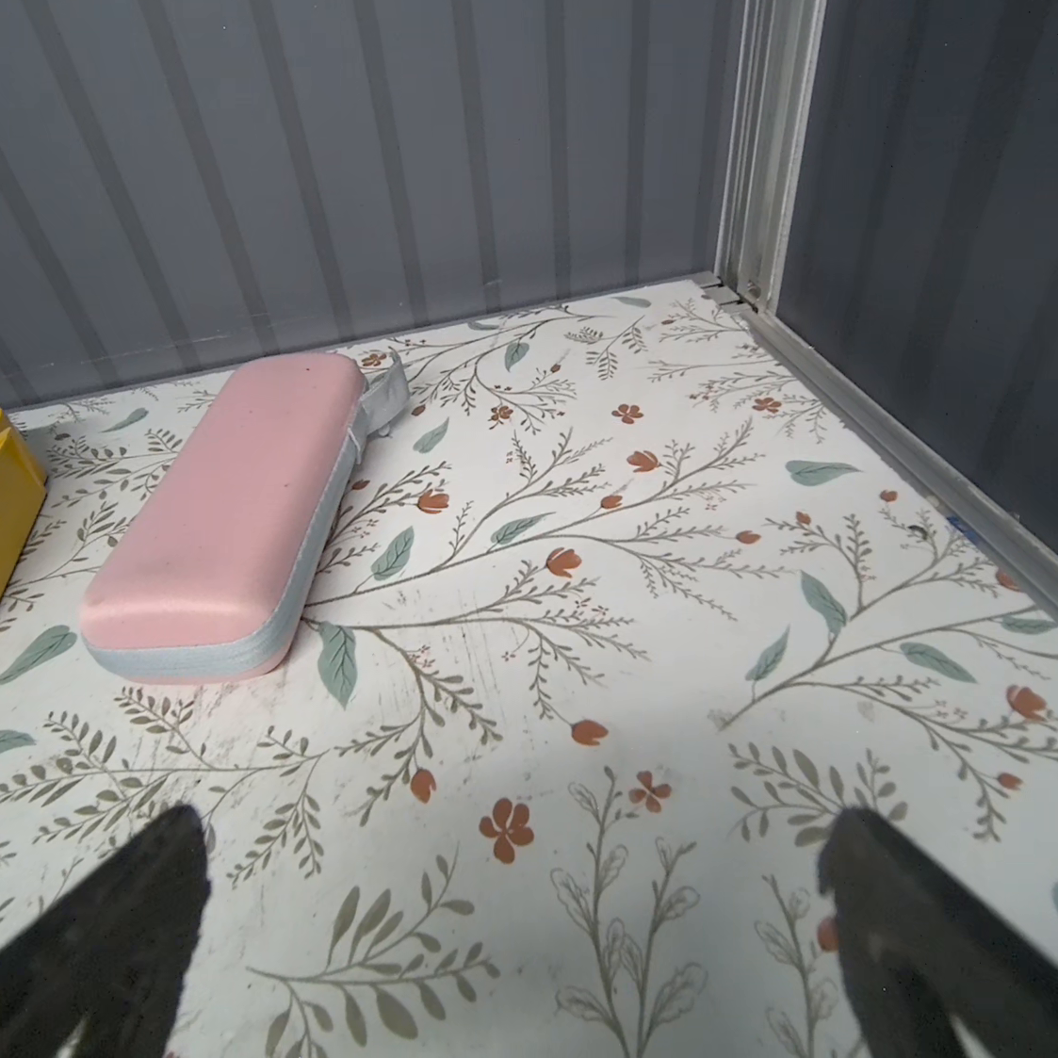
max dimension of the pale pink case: 0.172 m
